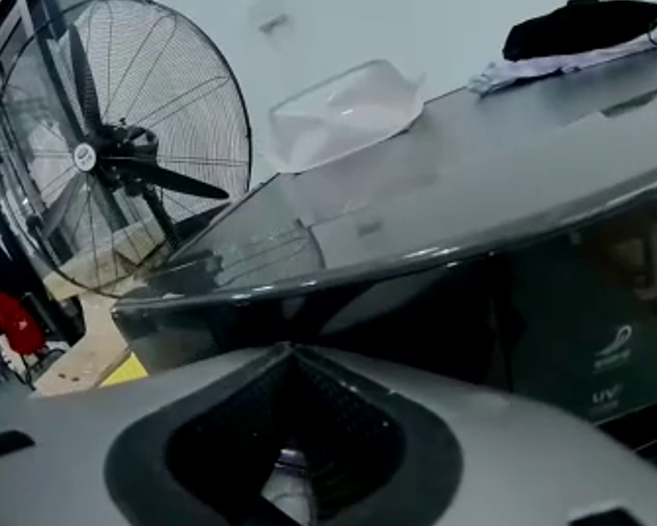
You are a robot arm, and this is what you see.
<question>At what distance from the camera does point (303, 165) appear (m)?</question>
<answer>Approximately 0.317 metres.</answer>
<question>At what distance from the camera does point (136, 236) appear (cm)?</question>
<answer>Point (136, 236) sits about 106.8 centimetres away.</answer>
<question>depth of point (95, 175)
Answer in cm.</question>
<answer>Maybe 57.6 centimetres.</answer>
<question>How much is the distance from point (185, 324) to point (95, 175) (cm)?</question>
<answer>70.9 centimetres or so.</answer>
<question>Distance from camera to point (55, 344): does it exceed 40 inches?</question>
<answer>yes</answer>
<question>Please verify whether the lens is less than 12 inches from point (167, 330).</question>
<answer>yes</answer>
